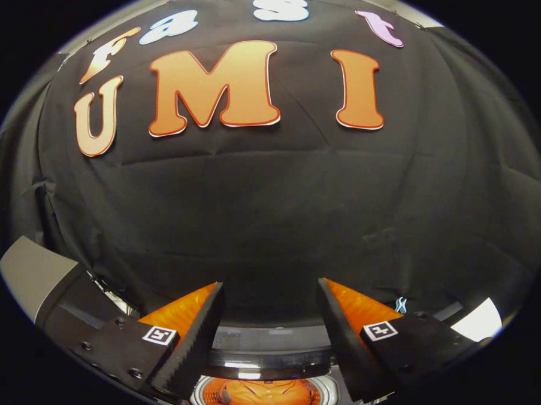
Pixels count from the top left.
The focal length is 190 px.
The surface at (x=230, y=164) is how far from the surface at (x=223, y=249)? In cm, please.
31.9 cm
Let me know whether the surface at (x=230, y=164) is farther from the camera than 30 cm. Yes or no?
yes
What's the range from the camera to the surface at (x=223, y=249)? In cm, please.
61.3 cm
